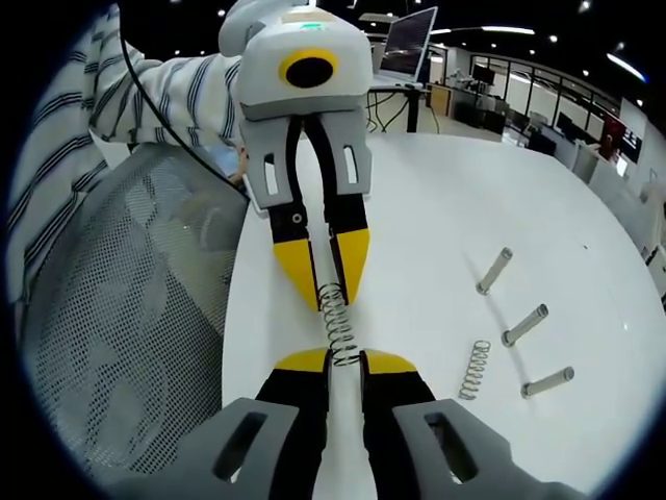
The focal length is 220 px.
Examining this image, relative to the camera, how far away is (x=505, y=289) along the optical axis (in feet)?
0.634

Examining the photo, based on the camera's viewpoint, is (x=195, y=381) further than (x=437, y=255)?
No

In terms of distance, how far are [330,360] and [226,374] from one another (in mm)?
113

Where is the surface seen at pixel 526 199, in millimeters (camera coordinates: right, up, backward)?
(368, 110, -315)

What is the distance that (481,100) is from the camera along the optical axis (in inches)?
123.47

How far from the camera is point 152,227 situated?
17.0 cm

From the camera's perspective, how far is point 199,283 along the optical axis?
0.208m

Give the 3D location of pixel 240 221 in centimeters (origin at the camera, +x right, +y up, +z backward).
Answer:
(-14.6, 4.8, -29.5)

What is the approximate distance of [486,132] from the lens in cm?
324.4

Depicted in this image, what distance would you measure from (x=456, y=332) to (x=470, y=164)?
1.333 feet

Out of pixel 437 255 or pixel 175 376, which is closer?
pixel 175 376

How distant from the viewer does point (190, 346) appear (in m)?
0.170

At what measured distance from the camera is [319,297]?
13.8cm

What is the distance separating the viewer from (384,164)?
38.5 cm

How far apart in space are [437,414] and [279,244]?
0.113 meters

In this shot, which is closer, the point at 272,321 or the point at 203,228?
the point at 272,321

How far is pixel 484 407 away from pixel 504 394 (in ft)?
0.080

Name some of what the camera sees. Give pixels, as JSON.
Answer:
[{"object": "spring", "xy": [336, 322]}]
